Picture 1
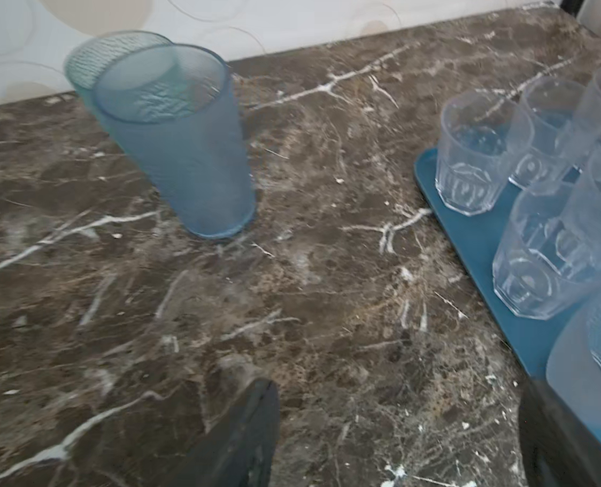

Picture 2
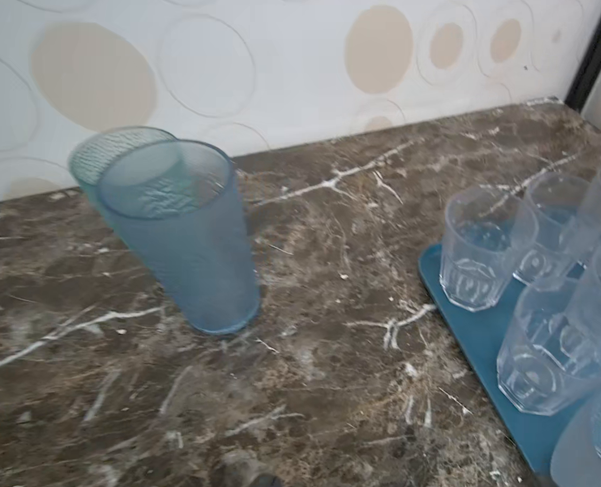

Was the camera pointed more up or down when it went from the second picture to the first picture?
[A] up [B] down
B
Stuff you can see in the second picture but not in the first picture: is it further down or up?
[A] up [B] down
A
